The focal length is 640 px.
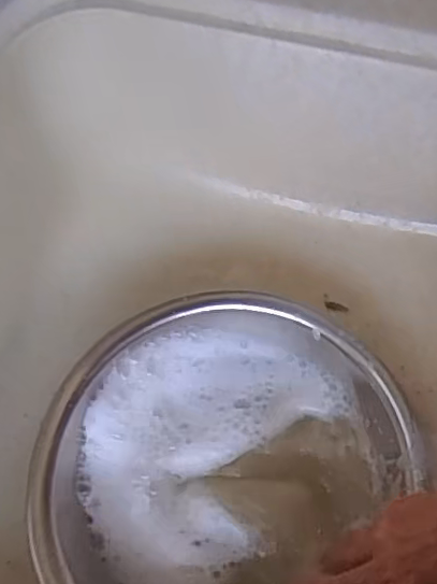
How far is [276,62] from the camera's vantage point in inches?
17.35

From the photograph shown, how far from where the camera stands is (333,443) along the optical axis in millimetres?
493

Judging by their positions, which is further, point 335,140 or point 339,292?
point 339,292

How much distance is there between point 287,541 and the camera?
1.523 feet

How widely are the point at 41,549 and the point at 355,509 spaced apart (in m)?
0.220

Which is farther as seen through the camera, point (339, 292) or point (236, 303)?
point (339, 292)

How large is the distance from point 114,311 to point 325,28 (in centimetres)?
28.5

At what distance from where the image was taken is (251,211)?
55.8cm

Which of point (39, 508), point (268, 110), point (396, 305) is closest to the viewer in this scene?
point (39, 508)

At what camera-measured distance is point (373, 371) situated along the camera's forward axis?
1.546 feet

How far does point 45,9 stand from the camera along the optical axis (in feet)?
1.451

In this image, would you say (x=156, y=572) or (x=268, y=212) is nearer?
(x=156, y=572)

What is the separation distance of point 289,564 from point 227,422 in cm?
10.7

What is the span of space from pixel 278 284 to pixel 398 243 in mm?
110

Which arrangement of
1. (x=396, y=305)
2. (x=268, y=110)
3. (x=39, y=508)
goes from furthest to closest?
(x=396, y=305)
(x=268, y=110)
(x=39, y=508)

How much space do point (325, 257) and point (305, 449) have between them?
0.164 meters

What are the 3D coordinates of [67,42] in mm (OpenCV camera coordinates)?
(-106, -176, 445)

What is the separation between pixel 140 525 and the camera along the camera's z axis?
18.35 inches

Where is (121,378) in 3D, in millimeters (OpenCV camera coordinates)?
(-71, 63, 482)

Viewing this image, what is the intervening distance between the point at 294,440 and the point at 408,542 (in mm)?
127

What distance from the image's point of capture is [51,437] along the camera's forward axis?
1.474 ft

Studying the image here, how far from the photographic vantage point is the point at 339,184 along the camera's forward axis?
0.531 meters

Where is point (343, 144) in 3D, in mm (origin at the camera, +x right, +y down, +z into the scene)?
(99, -117, 494)
